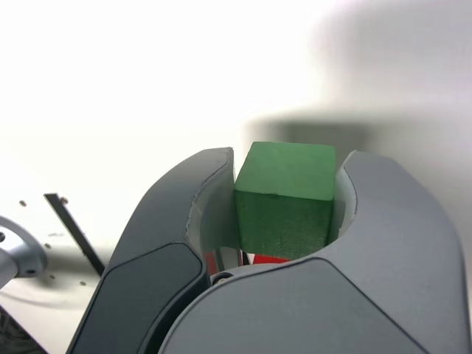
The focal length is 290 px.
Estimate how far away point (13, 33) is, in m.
0.211
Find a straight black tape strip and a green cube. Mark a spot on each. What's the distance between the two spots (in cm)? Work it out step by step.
Straight black tape strip: pixel (73, 229), depth ≈ 32.4 cm
Green cube: pixel (287, 198), depth ≈ 10.5 cm
Offset in the image plane ≈ 20.8 cm
Depth offset = 32.4 - 10.5 = 21.9 cm
Distance = √(offset in the image plane² + depth offset²) = √(20.8² + 21.9²) = 30.2 cm
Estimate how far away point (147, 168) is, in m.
0.248
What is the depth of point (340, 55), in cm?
16.4
